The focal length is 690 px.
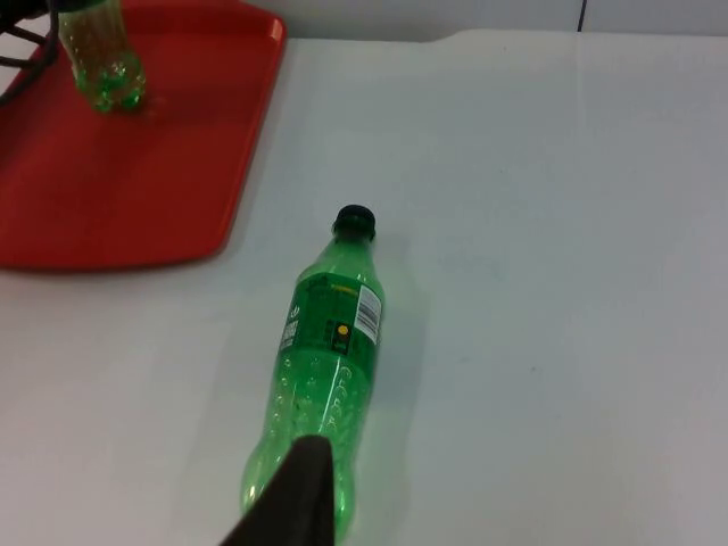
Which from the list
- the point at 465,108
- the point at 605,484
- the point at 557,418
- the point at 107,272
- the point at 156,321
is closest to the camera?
the point at 605,484

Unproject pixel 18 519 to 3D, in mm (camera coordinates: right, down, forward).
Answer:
(-202, 133, 411)

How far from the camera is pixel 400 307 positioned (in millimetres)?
496

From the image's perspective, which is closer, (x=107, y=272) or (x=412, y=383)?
(x=412, y=383)

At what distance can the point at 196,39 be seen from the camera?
0.740 meters

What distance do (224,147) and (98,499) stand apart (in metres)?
0.327

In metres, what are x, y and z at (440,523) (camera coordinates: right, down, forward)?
(0.044, 0.131, 0.395)

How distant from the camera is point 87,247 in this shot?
54.8 cm

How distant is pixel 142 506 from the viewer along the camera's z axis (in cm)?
41.2

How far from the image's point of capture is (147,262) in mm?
524

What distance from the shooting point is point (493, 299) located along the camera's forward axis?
1.628ft

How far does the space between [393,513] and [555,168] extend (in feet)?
1.076

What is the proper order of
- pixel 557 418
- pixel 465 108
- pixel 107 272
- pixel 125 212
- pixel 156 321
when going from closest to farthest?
pixel 557 418
pixel 156 321
pixel 107 272
pixel 125 212
pixel 465 108

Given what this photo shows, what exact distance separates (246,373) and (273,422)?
0.077 meters

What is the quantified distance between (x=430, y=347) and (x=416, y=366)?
18mm

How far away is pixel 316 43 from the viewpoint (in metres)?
0.728

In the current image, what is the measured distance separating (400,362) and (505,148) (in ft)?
0.792

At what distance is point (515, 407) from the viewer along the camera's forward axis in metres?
0.440

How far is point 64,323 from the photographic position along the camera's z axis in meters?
0.504

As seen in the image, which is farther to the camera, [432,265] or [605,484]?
[432,265]

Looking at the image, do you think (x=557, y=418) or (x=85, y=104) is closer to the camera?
(x=557, y=418)

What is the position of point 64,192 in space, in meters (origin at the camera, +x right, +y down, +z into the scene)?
(-0.252, -0.085, 0.592)

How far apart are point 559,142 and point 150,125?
37.0 centimetres
